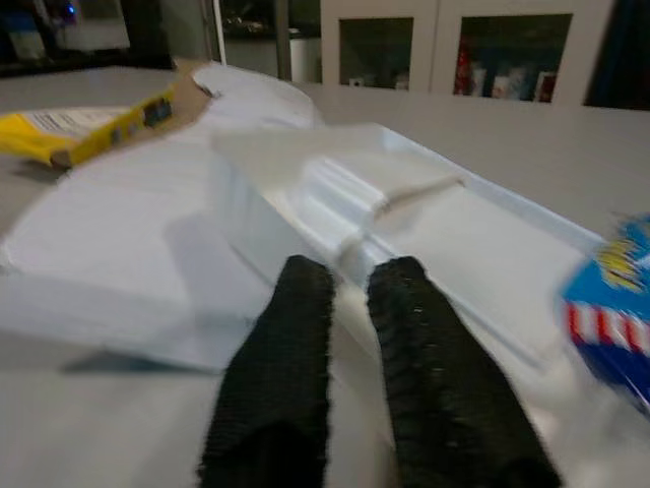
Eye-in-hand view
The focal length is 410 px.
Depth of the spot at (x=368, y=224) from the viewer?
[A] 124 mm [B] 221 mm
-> [A]
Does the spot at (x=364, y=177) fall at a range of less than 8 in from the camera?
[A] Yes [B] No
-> [A]
